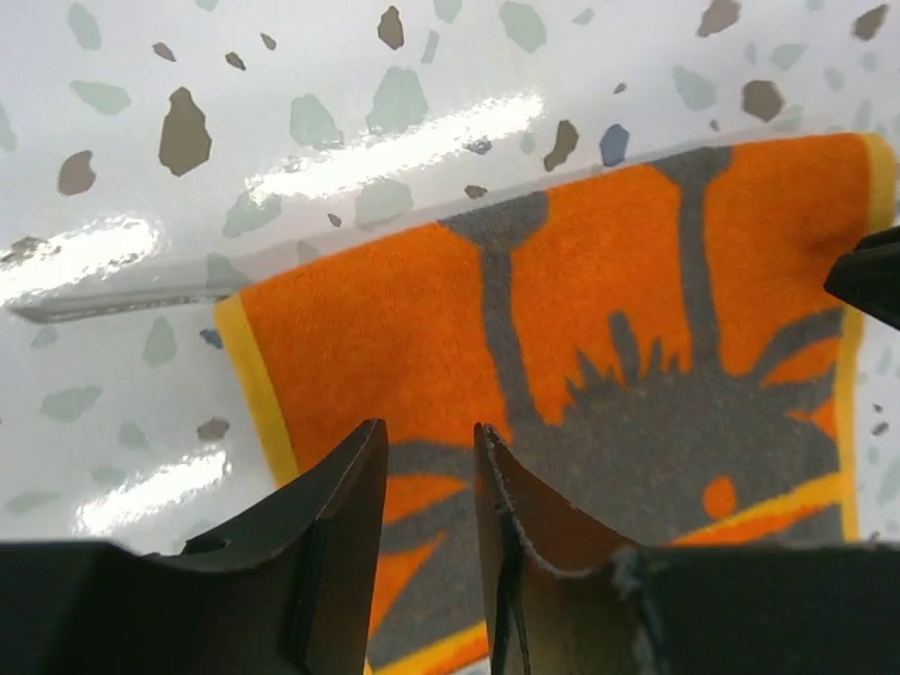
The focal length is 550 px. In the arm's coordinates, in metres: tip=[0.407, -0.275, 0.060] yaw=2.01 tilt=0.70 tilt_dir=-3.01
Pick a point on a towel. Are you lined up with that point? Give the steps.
Towel: at (636, 319)
Where the gripper would land if lowered vertically: (401, 389)
Error right in the image ≈ 0.093 m
Error up in the image ≈ 0.022 m
Image right, in the arm's axes = (cos(yaw), sin(yaw)) = (cos(2.01), sin(2.01)) = (-0.425, 0.905)
Image up, in the arm's axes = (-sin(yaw), cos(yaw)) = (-0.905, -0.425)
Move = error right * image right + error up * image up = 0.093 * (-0.425, 0.905) + 0.022 * (-0.905, -0.425) = (-0.059, 0.075) m
Target = tip + move = (0.407, -0.275) + (-0.059, 0.075) = (0.348, -0.200) m
Length of the move = sqrt((-0.059)^2 + 0.075^2) = 0.095 m
Lined up (within 0.02 m)? 0.095 >= 0.02, so no
